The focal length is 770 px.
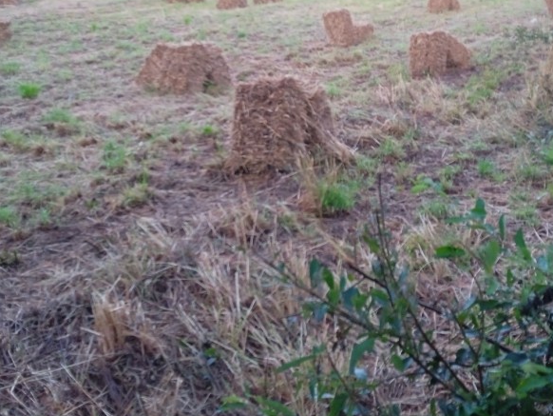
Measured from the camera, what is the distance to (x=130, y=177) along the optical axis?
493 cm

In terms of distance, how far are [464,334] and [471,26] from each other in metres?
10.2

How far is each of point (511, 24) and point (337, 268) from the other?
8.46 meters

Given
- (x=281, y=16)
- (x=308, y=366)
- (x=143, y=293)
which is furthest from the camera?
(x=281, y=16)

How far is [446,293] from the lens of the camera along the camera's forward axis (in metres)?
3.51

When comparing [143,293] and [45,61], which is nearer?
[143,293]

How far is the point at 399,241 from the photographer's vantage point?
13.0ft

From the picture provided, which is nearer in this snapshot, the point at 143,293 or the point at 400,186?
the point at 143,293

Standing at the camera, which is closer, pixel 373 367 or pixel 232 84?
pixel 373 367

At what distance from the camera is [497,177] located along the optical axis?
4870mm

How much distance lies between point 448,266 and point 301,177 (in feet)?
4.24

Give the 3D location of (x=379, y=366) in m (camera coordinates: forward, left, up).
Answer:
(3.07, -0.41, -0.63)

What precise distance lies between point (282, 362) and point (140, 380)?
578 millimetres

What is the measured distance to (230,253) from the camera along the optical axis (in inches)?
155

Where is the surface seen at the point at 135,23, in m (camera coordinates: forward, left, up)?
(11.65, 2.12, 2.78)

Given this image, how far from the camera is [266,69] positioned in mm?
8320

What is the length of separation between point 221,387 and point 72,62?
6.30 metres

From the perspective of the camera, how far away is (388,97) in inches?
262

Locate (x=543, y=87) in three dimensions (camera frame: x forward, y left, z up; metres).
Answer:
(6.29, -2.23, 1.01)

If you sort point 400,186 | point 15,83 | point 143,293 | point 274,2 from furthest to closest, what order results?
point 274,2
point 15,83
point 400,186
point 143,293

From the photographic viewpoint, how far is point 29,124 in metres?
6.14

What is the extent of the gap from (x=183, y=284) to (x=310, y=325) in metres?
0.70

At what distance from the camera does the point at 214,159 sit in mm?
5243
